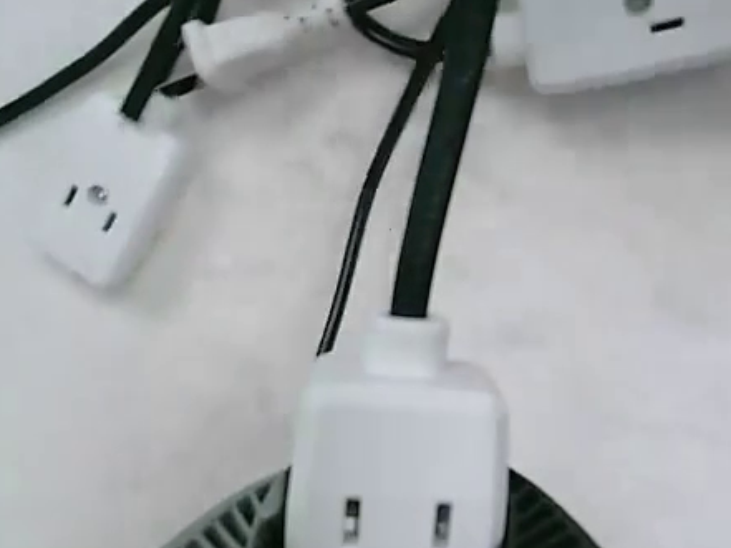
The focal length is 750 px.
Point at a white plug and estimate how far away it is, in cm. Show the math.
Position in the image: (398, 480)
Edges: (287, 506), (503, 519)
Size in the image = √((503 − 287)² + (519 − 506)²) = 216 px
Real size ≈ 3.1 cm
Depth = focal length × real size / size in the image = 750 × 3.1 / 216 = 10.8 cm
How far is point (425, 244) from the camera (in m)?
0.11
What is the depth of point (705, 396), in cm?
19.9
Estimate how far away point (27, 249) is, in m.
0.24
